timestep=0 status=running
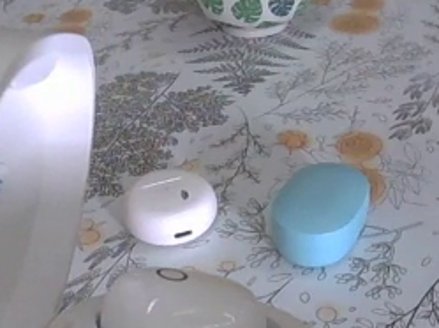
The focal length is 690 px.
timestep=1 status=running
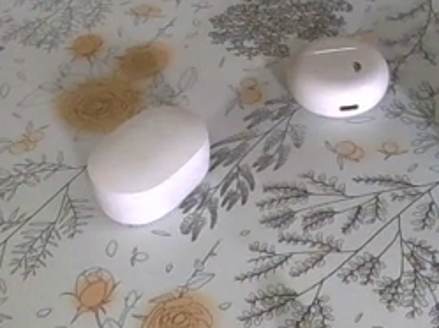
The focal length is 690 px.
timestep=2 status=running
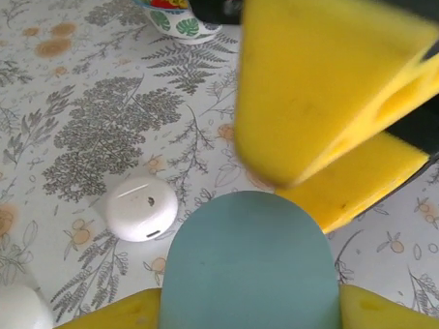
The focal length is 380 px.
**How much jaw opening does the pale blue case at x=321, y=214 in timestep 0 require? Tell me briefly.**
Edge to edge, the pale blue case at x=321, y=214 in timestep 0 spans 47 mm.

